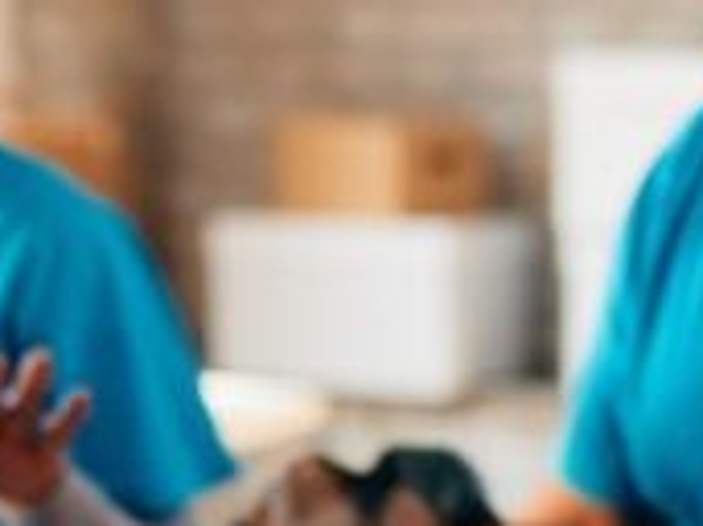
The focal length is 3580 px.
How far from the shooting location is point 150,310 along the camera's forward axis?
2.09 metres

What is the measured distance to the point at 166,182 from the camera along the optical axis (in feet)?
27.4

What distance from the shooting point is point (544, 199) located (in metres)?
8.05

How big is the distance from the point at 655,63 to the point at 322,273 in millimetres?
864

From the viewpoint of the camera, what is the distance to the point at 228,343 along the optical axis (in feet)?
25.7

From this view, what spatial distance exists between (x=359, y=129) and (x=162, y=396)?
18.4 feet

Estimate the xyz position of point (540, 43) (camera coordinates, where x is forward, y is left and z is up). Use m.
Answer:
(7.92, -0.42, 0.49)

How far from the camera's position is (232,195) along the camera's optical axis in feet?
27.2

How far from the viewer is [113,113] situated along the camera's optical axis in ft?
26.6

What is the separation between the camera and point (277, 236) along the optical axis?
7.63 metres

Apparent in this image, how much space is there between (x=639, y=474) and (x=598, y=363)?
76mm

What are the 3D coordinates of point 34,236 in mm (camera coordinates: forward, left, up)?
(2059, 181, 15)

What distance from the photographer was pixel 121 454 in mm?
2056

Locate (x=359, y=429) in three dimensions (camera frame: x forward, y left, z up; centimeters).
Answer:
(752, -2, -35)

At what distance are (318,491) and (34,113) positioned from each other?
19.0ft

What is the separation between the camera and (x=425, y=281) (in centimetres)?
750
